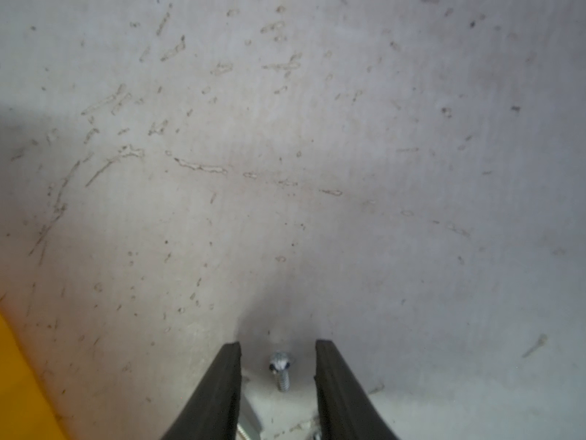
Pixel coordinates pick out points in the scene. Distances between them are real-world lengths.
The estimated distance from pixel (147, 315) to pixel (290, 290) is 6.0 cm.
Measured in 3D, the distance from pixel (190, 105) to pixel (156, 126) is 1.5 cm.
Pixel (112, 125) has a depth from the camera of 9.1 cm.
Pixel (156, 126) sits 9.2 cm from the camera.
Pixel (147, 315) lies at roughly 9.8 cm from the camera.
